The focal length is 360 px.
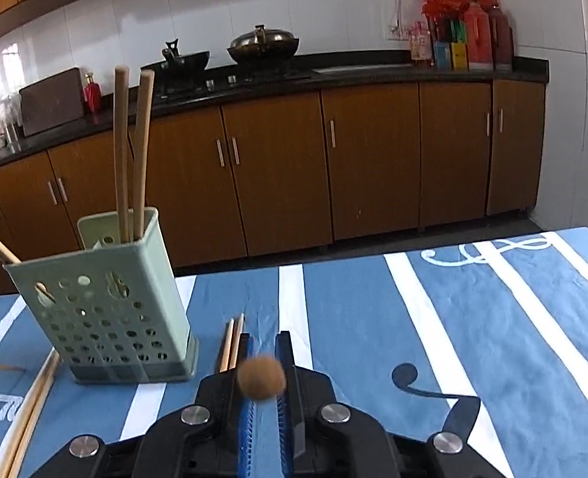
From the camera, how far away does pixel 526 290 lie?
1.165 ft

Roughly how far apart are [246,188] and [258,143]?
0.630 feet

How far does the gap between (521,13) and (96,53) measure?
2.296 meters

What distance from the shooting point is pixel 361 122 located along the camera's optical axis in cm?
139.0

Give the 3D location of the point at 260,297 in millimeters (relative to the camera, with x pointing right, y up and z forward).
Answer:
(-37, -65, 398)

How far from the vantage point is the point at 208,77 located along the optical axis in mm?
1544

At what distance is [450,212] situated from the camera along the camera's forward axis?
1630 millimetres

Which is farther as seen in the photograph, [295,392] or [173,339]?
[173,339]

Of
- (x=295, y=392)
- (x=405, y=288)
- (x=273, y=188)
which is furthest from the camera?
(x=273, y=188)

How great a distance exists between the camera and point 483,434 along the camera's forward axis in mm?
217

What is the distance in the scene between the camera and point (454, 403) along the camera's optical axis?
0.248m

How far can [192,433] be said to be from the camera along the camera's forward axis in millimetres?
68

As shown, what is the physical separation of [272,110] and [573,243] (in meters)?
1.144

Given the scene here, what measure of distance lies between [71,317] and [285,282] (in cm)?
24.1

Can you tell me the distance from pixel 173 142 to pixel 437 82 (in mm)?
1114

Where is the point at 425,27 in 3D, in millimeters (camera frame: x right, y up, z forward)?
(743, 1159, 1655)

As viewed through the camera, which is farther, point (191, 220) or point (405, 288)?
point (191, 220)

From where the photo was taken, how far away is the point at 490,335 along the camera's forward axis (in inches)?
12.12

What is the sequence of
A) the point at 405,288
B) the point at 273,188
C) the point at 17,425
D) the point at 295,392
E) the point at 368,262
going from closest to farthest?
1. the point at 295,392
2. the point at 17,425
3. the point at 405,288
4. the point at 368,262
5. the point at 273,188

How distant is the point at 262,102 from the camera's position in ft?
4.294

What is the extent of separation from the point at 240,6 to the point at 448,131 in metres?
1.208

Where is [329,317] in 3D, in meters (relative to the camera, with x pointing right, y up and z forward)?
(0.037, -0.079, 0.361)

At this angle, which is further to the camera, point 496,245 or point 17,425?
point 496,245
